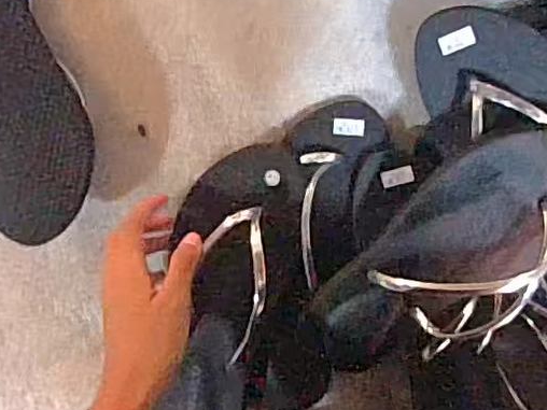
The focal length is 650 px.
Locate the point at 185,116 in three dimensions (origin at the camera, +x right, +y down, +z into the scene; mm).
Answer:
(-68, -71, 535)

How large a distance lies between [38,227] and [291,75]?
0.726 feet

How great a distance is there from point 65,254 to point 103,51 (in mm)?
164

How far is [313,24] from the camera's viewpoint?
52.5 cm

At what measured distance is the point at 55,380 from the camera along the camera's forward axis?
0.549m

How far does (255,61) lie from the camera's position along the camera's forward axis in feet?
1.742

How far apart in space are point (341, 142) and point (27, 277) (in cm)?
27.1

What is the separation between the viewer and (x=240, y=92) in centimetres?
53.3

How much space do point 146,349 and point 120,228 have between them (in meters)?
0.099

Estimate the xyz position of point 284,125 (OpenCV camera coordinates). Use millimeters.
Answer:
(11, -64, 528)

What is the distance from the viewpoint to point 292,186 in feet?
1.670

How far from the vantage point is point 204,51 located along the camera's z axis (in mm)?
533

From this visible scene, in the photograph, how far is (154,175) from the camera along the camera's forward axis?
1.749ft

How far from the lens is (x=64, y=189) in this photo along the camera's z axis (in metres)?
0.504

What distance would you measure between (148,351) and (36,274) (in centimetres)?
17.2

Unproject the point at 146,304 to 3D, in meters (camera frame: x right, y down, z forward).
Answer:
(-0.078, 0.063, 0.429)

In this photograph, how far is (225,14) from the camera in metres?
0.529
